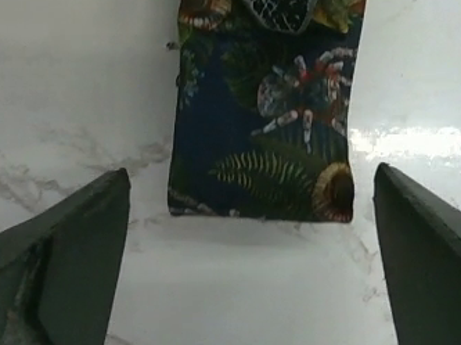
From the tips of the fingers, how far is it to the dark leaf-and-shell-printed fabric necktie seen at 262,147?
1.6 cm in a straight line.
